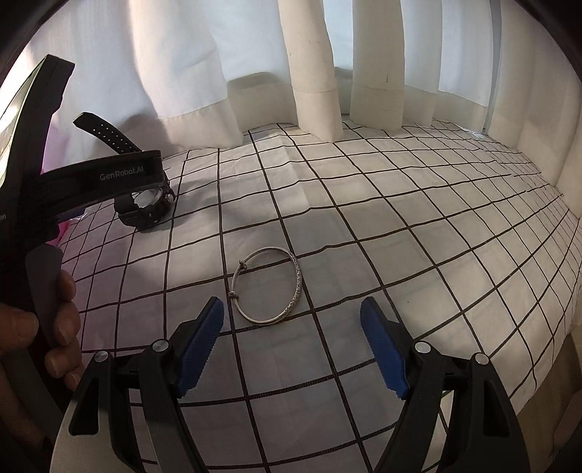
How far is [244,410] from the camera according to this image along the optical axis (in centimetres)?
8.9

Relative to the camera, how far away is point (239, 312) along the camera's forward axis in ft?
0.41

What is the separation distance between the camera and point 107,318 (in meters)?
0.12

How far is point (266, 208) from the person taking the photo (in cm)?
18.0

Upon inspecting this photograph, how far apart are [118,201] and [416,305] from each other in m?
0.24

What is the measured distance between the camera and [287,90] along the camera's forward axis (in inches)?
10.55

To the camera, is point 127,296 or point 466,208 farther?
point 466,208

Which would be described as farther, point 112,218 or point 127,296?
point 112,218

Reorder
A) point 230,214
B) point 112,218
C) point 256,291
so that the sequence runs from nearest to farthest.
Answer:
point 256,291 → point 230,214 → point 112,218

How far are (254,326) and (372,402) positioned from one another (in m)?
0.08

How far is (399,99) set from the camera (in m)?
0.24

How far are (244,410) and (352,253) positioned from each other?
4.56 inches

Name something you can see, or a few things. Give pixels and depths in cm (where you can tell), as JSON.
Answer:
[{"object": "silver bangle", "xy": [268, 285]}, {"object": "checked tablecloth", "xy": [364, 204], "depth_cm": 17.7}]

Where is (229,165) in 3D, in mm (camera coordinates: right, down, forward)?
(-69, -92, 230)

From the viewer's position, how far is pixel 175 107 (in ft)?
0.67

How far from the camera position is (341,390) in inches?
3.67

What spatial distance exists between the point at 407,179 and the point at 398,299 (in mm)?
138

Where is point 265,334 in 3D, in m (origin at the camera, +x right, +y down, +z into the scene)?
(-0.015, 0.047, 0.116)
